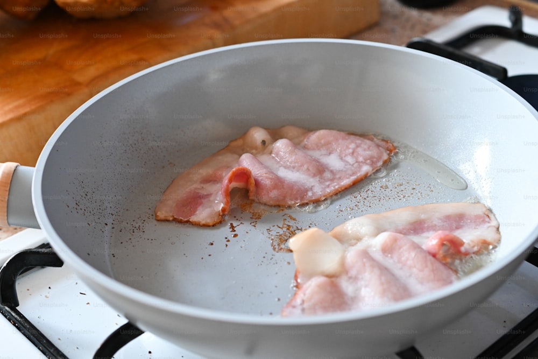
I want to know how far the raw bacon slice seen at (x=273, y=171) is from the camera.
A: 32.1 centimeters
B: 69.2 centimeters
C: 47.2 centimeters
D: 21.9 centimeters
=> C
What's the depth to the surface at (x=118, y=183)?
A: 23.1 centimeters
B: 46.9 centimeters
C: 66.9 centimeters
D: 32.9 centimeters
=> B
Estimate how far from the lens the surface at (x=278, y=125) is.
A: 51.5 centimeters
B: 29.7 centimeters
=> A
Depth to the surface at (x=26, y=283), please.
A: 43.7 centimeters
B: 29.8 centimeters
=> A
